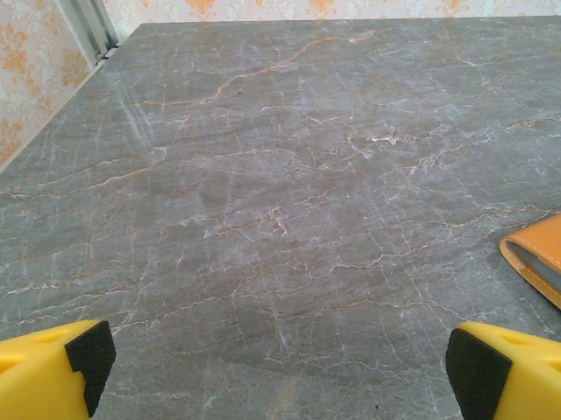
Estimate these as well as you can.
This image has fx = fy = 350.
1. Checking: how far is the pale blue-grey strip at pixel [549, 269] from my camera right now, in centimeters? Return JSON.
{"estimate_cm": 17.4}
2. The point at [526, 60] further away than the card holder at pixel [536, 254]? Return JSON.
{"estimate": true}
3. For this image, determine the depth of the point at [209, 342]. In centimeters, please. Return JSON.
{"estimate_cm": 17.0}
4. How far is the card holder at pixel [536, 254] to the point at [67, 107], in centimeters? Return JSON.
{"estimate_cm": 38.1}
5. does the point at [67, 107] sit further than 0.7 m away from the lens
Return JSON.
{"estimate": false}
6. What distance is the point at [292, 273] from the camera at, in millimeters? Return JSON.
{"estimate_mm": 191}
